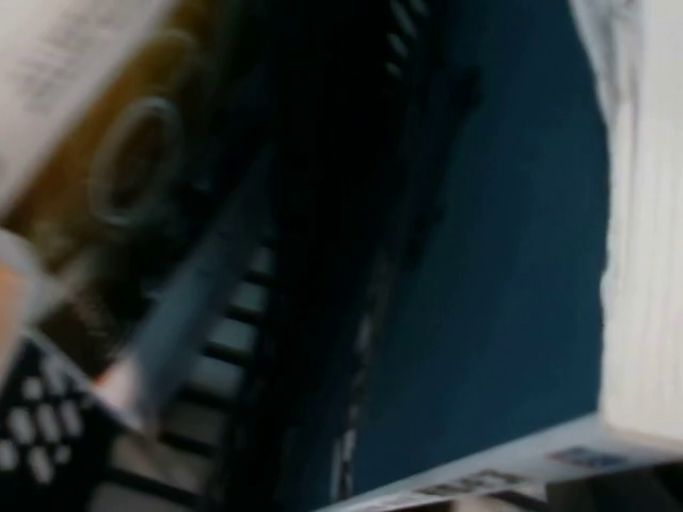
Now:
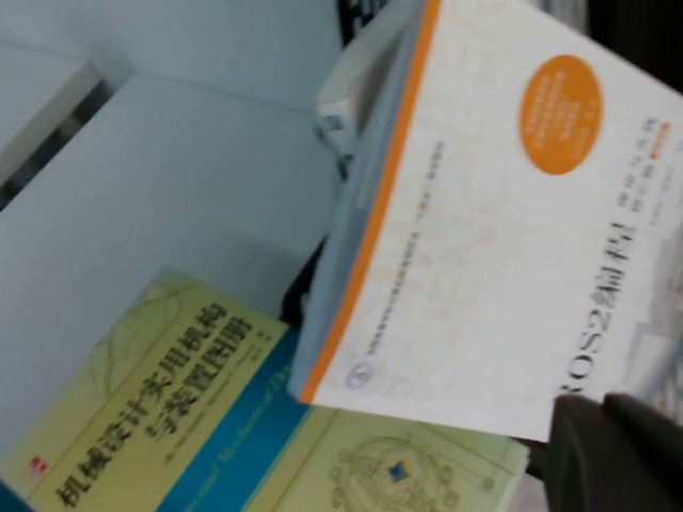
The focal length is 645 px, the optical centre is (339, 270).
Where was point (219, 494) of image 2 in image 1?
out of view
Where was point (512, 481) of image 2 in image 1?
out of view
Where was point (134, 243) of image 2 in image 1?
out of view
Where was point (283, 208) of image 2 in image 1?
out of view
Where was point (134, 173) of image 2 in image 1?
out of view
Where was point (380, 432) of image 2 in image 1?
out of view
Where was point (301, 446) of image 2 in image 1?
out of view
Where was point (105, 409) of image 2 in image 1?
out of view
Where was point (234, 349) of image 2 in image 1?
out of view
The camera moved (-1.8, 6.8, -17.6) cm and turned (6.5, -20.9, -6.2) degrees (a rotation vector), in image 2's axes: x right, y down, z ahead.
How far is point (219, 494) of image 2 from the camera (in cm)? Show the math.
In image 1: out of view, so can't triangulate
Depth ≈ 35.5 cm
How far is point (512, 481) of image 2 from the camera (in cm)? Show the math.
In image 1: out of view, so can't triangulate
Depth ≈ 32.5 cm
